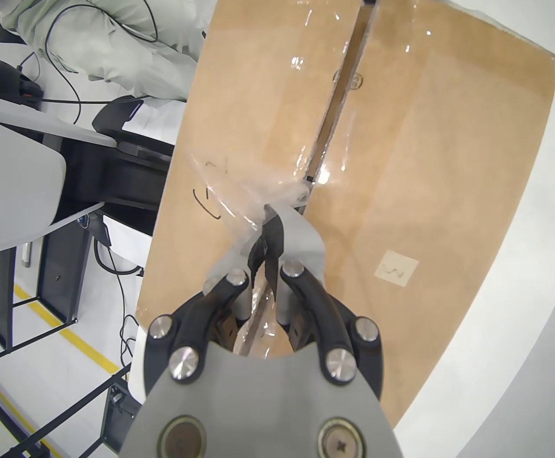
How far does the camera sit from the point at (340,284)?
(A) 13.4 cm
(B) 22.9 cm
=> A
Compute the depth of the point at (44,305) in camera coordinates.
(A) 126.0 cm
(B) 229.0 cm
=> A
What's the camera depth reading for the point at (181,88)?
(A) 62.9 cm
(B) 93.4 cm
(C) 205.8 cm
(D) 138.6 cm
=> A
Is it the case that the point at (135,43) is closer to the camera than the point at (452,387)?
(A) No
(B) Yes
=> A
What's the distance to the point at (337,49) from the camera position?
(A) 24.7 cm
(B) 100.9 cm
(C) 50.0 cm
(D) 12.3 cm
=> D
